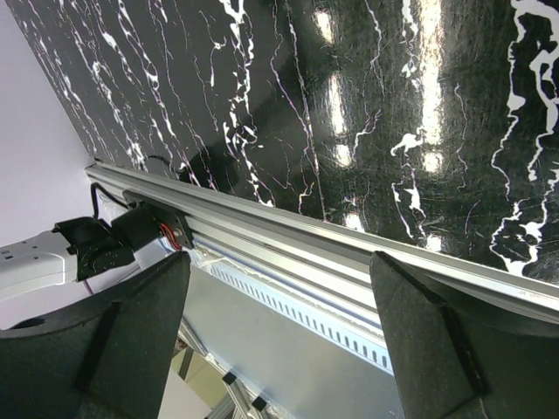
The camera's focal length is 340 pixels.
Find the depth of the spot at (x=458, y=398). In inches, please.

Roughly 2.9in from the viewpoint.

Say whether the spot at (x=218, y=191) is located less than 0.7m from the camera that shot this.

Yes.

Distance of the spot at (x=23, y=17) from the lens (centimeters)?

It's 52.3cm away.

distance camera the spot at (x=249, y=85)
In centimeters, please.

Estimated at 26.7cm.

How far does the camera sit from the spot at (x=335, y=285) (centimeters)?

Looks like 33.0cm.

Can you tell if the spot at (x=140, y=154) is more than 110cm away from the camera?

No.

